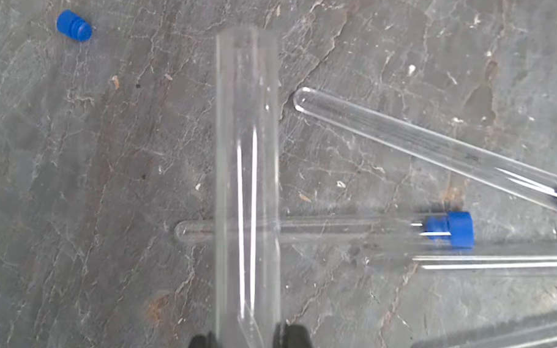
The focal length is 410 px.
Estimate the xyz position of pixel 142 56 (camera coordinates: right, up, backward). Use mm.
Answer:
(-92, 74, -261)

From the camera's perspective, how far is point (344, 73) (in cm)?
23.6

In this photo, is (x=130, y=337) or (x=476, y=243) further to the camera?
(x=130, y=337)

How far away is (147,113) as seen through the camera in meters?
0.258

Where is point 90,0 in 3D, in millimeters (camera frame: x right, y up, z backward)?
(-134, 116, -271)

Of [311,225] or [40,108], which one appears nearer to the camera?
[311,225]

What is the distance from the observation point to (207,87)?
0.825ft

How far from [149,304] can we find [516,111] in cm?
22.9

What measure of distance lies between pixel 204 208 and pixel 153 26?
119 millimetres

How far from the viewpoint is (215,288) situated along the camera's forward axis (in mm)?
245

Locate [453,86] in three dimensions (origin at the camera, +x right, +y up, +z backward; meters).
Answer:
(0.092, 0.045, -0.225)

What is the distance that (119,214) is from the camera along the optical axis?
0.852 feet

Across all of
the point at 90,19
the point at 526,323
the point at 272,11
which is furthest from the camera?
the point at 90,19

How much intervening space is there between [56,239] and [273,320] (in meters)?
0.153

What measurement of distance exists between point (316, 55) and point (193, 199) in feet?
0.359

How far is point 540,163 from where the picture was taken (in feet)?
0.711

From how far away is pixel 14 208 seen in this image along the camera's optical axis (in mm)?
275

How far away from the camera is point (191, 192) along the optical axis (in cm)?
25.1

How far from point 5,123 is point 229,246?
0.189 meters

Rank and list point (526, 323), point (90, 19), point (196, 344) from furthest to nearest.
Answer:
1. point (90, 19)
2. point (526, 323)
3. point (196, 344)

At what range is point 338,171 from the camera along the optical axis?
9.24 inches

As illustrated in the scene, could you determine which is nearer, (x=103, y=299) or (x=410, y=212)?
(x=410, y=212)

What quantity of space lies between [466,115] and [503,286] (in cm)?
8.1
